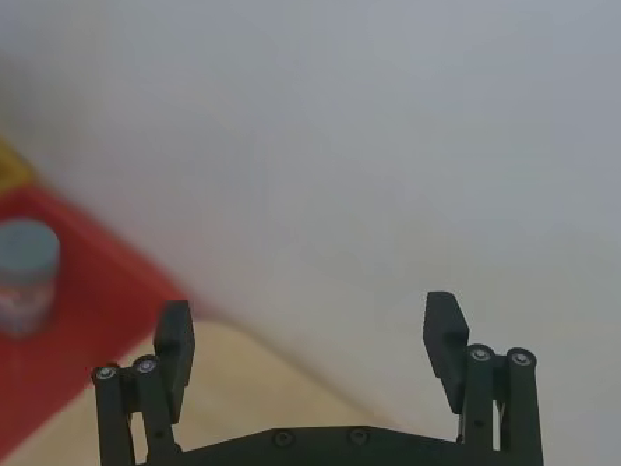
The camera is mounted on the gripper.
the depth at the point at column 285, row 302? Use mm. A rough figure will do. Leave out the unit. 379
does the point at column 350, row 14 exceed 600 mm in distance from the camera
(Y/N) N.
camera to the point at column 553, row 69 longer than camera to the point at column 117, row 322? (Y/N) N.
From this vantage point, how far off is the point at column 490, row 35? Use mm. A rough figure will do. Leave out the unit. 242
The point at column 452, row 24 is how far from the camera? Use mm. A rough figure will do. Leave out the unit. 249
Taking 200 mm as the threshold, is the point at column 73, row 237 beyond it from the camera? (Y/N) Y.
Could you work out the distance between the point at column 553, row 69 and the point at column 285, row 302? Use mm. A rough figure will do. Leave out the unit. 222
